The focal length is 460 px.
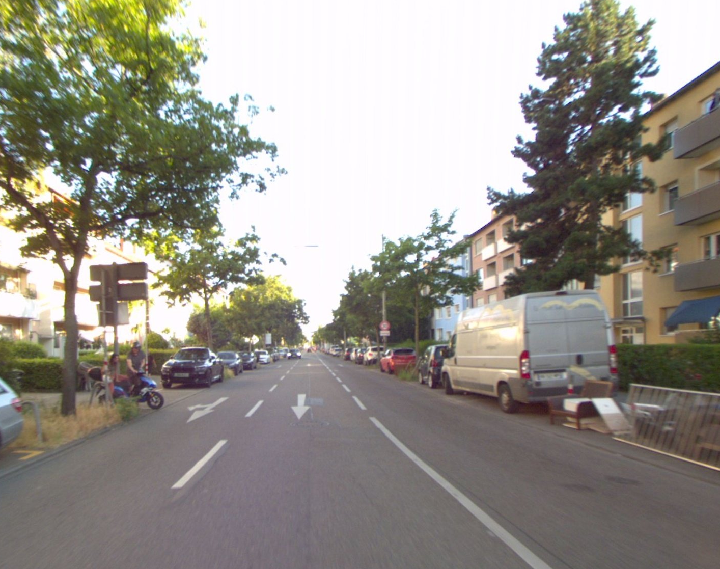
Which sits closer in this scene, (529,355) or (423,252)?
(529,355)

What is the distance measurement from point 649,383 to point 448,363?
16.4ft

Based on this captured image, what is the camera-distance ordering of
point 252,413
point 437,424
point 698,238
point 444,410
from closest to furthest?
point 437,424, point 252,413, point 444,410, point 698,238

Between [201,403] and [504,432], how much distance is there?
886cm

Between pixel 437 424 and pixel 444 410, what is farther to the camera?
pixel 444 410

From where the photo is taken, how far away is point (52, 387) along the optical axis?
15914 millimetres

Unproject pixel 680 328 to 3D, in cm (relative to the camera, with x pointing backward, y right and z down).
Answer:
(-2291, 1363, 217)

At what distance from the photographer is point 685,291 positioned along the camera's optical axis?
21.6 metres

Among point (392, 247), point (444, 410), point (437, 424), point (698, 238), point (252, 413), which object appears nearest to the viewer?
point (437, 424)

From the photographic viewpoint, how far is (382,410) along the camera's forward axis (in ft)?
39.7

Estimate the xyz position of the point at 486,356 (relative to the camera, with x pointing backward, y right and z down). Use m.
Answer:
(-12.11, 3.02, 1.85)

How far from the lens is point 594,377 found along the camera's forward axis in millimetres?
10580

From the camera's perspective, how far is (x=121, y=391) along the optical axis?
11189mm

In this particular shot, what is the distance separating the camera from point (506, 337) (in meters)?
11.2

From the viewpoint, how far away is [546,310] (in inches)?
422

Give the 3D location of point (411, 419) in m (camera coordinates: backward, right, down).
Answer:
(-10.81, 1.14, 3.16)

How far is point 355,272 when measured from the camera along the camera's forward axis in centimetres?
3572

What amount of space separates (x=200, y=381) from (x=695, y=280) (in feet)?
65.9

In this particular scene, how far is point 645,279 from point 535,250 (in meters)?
7.63

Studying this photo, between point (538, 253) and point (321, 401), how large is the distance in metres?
13.9

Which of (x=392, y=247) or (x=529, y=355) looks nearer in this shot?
(x=529, y=355)

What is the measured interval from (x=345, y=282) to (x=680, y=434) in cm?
2897

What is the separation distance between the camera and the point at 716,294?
21256mm
